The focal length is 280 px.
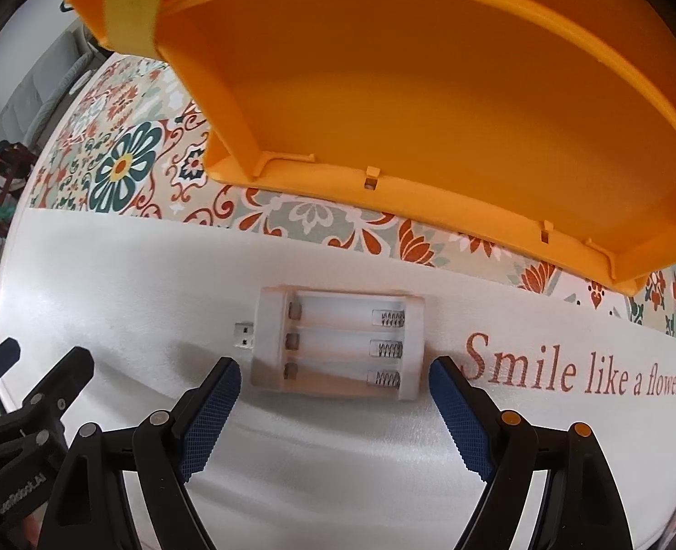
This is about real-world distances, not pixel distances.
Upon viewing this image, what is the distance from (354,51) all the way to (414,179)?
0.072m

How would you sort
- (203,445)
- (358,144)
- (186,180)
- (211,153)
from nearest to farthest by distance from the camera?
(203,445) → (358,144) → (211,153) → (186,180)

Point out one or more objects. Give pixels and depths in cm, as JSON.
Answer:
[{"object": "white USB battery charger", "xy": [337, 343], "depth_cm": 12.4}, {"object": "orange divided basket", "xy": [422, 108], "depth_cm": 8.1}]

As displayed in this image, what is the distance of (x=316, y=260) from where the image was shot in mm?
140

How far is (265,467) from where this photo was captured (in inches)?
4.62

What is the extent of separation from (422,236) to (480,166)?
49mm

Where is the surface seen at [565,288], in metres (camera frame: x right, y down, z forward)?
(0.132, 0.007, 0.124)

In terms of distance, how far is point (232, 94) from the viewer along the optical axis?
90mm

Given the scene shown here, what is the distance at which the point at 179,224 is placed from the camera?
15.4 cm

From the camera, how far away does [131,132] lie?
0.617ft

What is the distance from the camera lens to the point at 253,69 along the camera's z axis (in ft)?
0.248

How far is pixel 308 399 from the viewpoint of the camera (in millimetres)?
125

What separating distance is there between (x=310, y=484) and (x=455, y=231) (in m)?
0.151

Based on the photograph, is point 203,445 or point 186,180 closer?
point 203,445

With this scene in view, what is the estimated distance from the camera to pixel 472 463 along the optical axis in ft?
0.212

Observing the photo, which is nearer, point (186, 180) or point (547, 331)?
point (547, 331)

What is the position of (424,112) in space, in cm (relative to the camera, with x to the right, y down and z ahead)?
(3.0, -5.6, 8.2)
